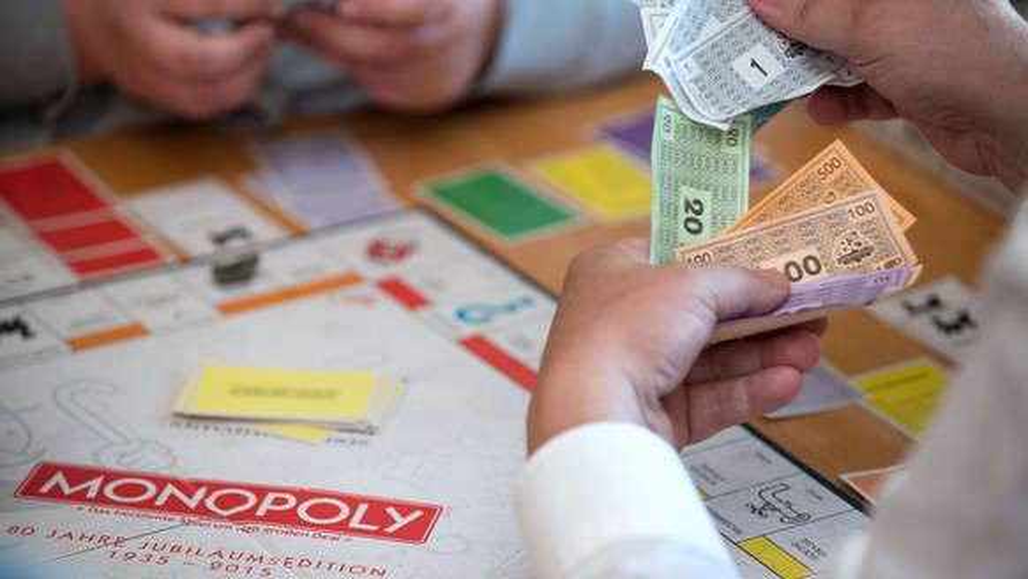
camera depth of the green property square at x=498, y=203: 1051 millimeters
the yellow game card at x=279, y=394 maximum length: 78 millimeters
